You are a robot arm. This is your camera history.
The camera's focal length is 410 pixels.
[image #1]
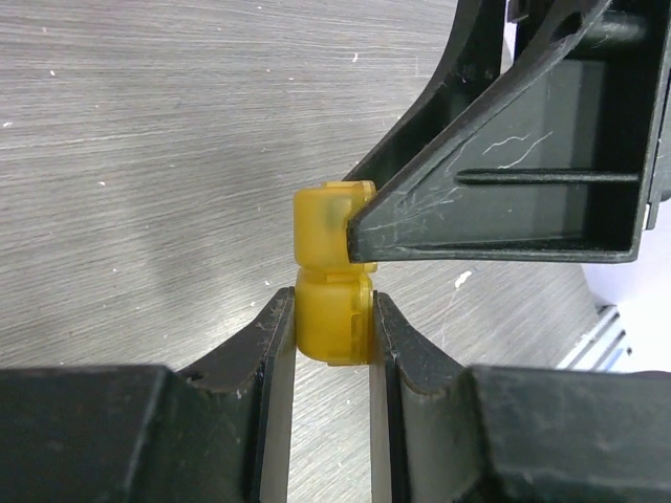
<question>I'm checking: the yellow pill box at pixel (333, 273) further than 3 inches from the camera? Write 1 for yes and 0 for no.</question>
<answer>1</answer>
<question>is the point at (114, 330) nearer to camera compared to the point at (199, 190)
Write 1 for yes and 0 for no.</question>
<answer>1</answer>
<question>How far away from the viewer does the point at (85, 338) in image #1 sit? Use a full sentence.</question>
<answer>Measured from the camera, the point at (85, 338) in image #1 is 8.8 inches away.</answer>
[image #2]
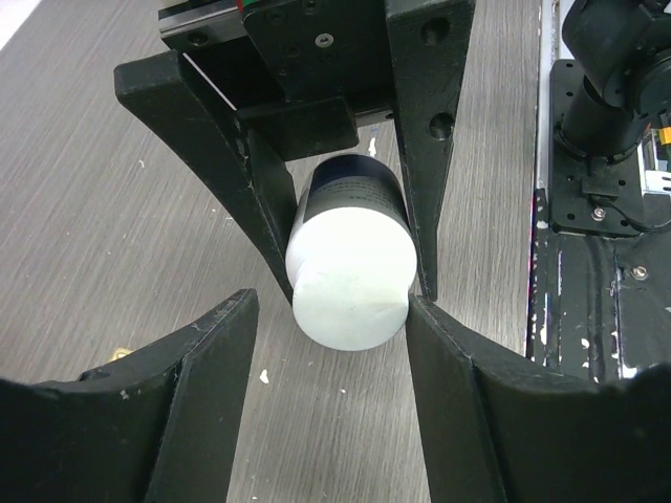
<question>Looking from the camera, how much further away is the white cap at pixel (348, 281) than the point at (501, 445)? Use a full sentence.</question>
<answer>The front-to-back separation from the point at (501, 445) back to the white cap at pixel (348, 281) is 2.6 inches.</answer>
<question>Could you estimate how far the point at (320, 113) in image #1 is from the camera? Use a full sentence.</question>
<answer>In camera coordinates, the point at (320, 113) in image #1 has a depth of 14.1 inches.</answer>
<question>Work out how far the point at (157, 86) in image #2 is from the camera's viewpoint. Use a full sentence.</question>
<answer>From the lens, the point at (157, 86) in image #2 is about 4.4 inches away.</answer>
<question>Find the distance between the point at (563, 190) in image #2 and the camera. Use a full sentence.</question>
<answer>The photo places the point at (563, 190) in image #2 at a depth of 13.8 inches.</answer>
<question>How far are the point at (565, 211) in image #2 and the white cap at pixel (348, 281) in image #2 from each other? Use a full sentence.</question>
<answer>The straight-line distance between the point at (565, 211) in image #2 and the white cap at pixel (348, 281) in image #2 is 11.2 inches.</answer>
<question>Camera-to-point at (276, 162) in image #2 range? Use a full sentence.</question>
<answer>The distance from the camera to the point at (276, 162) in image #2 is 7.2 inches.</answer>
